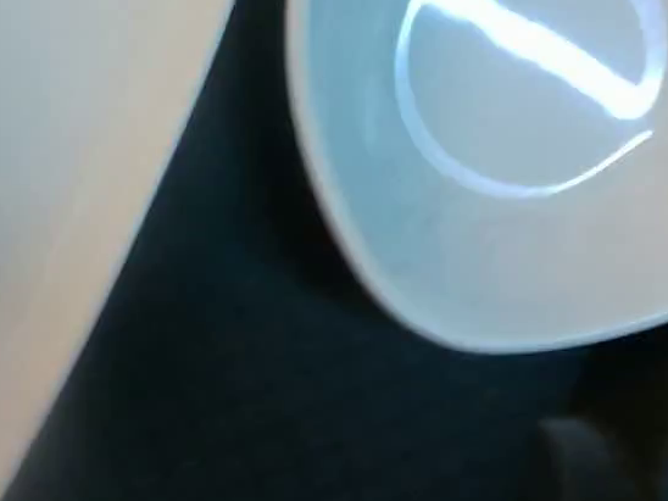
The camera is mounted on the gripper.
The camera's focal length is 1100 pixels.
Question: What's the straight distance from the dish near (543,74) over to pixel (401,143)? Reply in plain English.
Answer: The vector from the dish near (543,74) to pixel (401,143) has a length of 39 millimetres.

